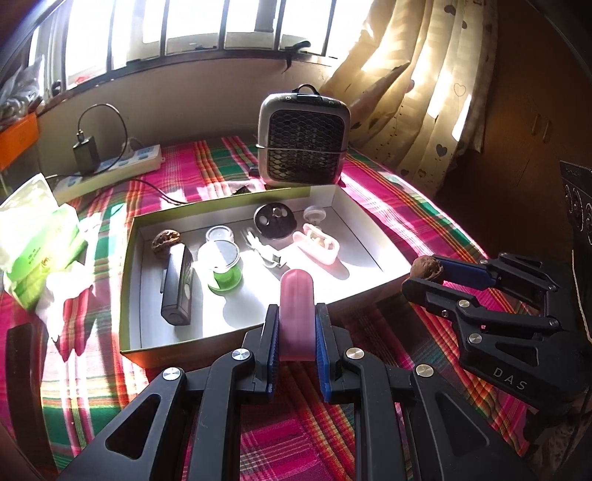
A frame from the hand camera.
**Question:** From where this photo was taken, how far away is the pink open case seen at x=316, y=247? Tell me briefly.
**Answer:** The pink open case seen at x=316, y=247 sits about 220 mm away.

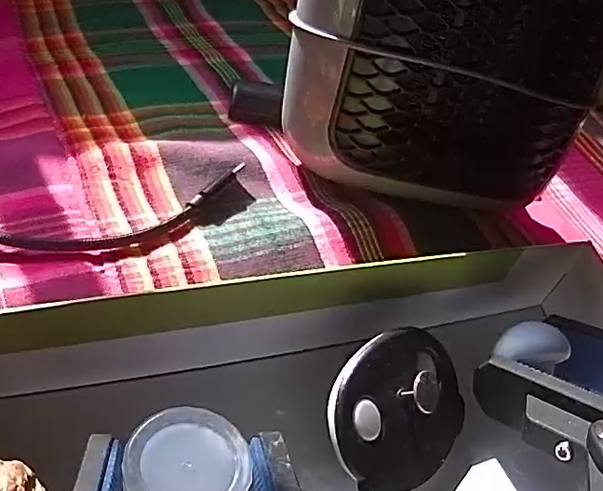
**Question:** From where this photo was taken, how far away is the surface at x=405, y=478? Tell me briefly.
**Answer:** The surface at x=405, y=478 sits about 135 mm away.

